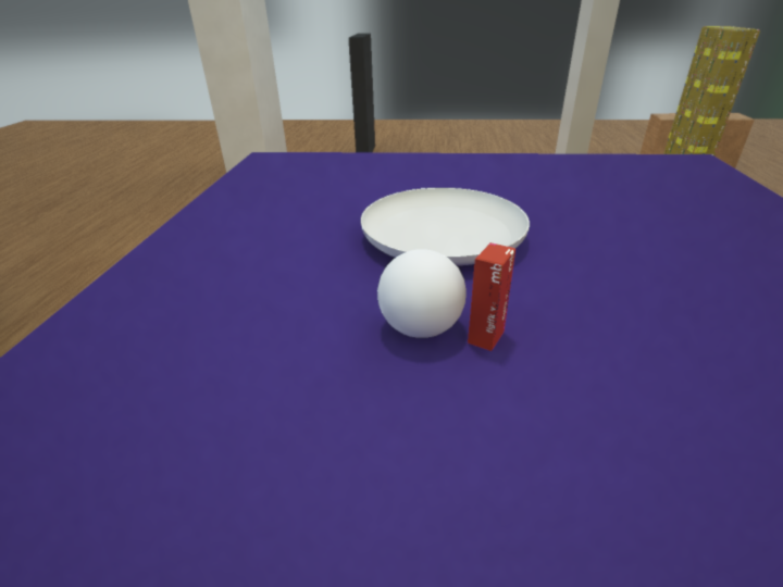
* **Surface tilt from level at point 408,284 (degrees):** 48
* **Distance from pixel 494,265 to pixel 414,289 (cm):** 4.7
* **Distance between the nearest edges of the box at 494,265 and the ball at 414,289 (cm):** 0.6
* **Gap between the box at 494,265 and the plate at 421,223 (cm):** 6.1
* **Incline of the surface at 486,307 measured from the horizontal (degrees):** 90
